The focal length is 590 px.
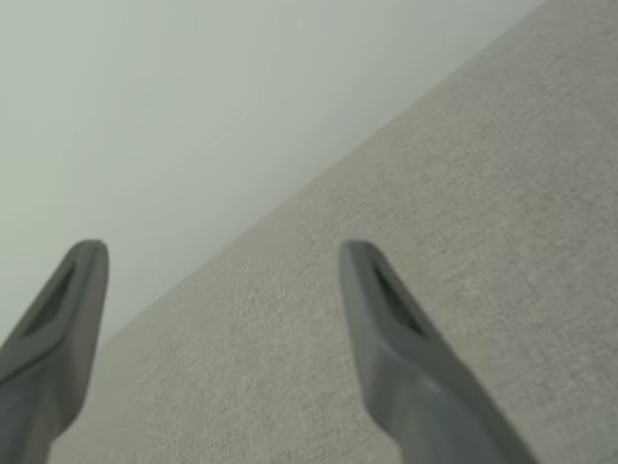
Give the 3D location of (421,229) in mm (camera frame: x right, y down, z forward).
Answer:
(59, -2, 326)

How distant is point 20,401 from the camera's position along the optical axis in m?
0.07

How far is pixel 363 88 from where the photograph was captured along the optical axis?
609 millimetres

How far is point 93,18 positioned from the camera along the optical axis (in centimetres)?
55.1

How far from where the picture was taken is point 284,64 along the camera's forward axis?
59.1cm

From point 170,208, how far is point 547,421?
1.722ft

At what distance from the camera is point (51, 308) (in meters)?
0.09

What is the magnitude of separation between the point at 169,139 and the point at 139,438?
34.9cm

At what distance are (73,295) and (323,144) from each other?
0.56 meters

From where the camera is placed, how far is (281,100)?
0.61 metres

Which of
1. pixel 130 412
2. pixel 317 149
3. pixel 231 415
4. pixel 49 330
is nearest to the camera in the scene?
pixel 49 330

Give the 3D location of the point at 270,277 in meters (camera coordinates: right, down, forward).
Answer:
(-0.027, 0.031, 0.403)

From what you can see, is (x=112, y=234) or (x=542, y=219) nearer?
(x=542, y=219)

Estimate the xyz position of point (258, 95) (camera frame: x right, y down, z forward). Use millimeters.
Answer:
(-53, -143, 605)

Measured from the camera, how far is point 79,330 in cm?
8.6

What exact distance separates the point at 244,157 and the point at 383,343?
571 mm

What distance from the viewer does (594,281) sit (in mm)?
240

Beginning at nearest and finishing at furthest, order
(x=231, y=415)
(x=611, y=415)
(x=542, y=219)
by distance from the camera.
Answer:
(x=611, y=415) → (x=542, y=219) → (x=231, y=415)

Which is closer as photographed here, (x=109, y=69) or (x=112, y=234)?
(x=109, y=69)

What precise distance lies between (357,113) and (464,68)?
0.20m

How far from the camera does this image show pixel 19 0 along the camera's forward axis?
1.756 ft

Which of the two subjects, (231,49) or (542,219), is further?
(231,49)

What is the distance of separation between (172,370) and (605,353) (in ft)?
0.91
